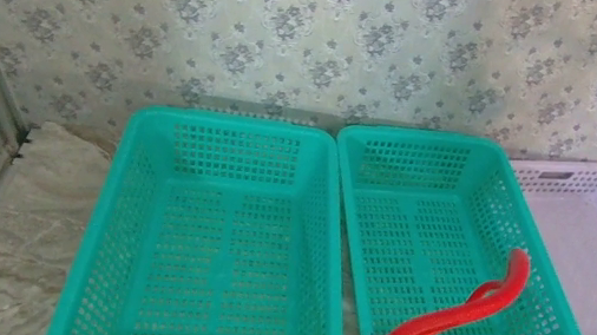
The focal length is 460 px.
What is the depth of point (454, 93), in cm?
66.4
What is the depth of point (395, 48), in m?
0.604
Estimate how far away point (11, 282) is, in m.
0.518
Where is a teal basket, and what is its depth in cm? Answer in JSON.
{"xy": [204, 282], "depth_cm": 56.9}
